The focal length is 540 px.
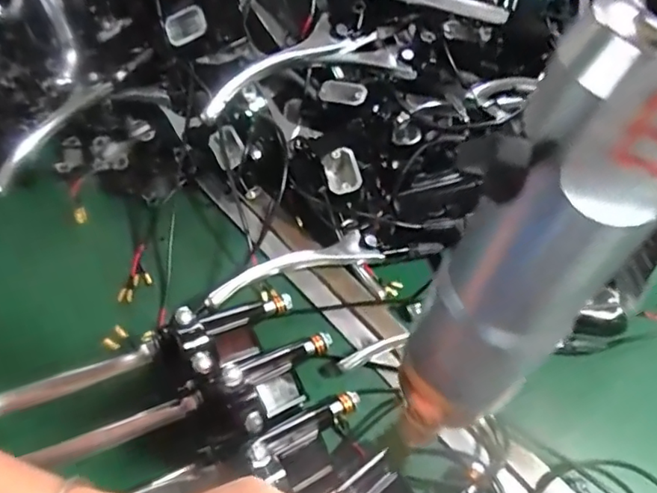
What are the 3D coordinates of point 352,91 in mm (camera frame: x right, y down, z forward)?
(19, -128, 455)

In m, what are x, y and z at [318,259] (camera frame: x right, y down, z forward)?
(-0.008, 0.011, 0.422)

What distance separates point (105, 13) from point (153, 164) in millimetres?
155

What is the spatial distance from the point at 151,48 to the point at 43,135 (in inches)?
5.03

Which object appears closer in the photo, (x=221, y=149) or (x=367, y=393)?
(x=367, y=393)

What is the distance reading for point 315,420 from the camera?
35.1 centimetres

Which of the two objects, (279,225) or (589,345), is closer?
(589,345)

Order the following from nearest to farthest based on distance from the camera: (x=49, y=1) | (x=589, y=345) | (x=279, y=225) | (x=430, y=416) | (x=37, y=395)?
(x=430, y=416) → (x=37, y=395) → (x=589, y=345) → (x=279, y=225) → (x=49, y=1)

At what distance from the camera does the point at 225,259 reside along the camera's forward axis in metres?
0.461

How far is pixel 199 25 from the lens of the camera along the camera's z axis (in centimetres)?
47.4

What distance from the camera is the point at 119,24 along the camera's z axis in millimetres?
503

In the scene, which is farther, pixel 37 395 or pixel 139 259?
pixel 139 259

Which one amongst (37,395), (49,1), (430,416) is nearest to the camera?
(430,416)

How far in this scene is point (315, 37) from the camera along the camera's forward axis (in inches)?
17.72

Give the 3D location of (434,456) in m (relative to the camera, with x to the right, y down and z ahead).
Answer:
(0.071, 0.141, 0.362)

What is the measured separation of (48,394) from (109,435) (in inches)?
2.26

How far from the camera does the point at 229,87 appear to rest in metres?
0.428

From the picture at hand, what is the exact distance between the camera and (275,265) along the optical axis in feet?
1.335

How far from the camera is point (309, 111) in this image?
475 millimetres

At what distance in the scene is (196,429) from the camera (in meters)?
0.347

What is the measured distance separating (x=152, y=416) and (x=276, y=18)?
362mm

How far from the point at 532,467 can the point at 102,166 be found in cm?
42.1

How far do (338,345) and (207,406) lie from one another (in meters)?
0.107
